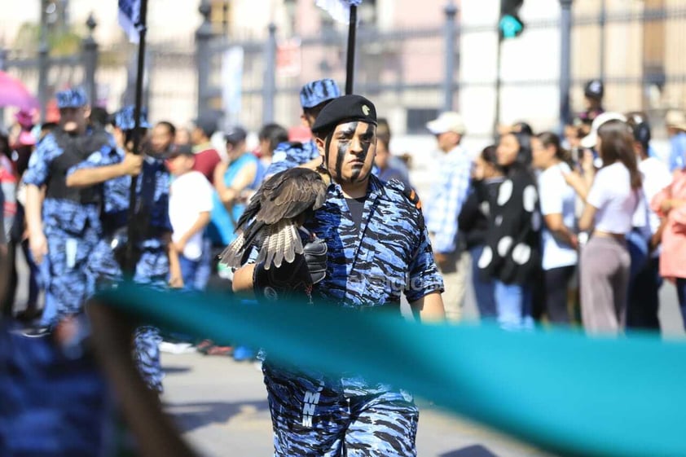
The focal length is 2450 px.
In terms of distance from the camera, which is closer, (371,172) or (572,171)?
(371,172)

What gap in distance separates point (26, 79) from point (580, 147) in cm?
2653

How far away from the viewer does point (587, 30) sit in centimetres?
2637

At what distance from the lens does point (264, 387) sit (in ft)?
26.8

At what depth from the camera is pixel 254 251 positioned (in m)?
8.03

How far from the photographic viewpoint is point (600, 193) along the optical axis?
16.5 m

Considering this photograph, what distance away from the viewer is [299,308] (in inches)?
119

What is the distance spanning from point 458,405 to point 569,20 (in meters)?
24.2

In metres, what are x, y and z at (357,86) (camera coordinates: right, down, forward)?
(0.18, -1.77, 30.53)

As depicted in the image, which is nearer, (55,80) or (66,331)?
(66,331)

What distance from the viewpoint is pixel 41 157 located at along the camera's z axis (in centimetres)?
1708

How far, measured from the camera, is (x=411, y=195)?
8375mm

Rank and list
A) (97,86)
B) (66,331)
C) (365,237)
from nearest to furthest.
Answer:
(66,331), (365,237), (97,86)

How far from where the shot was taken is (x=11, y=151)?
2597 cm

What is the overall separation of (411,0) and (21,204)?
33.4 m

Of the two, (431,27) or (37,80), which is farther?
(37,80)

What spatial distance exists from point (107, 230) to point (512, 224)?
3110 mm

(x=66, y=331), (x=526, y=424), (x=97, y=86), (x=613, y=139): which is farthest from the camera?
(x=97, y=86)

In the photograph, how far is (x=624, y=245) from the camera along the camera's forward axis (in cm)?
1684

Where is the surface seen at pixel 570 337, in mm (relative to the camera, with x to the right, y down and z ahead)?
(239, 115, 2566)

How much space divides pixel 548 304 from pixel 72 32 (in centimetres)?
4479

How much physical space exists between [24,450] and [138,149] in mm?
12197

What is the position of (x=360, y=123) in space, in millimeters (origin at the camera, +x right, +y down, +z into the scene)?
(59, -354, 8227)
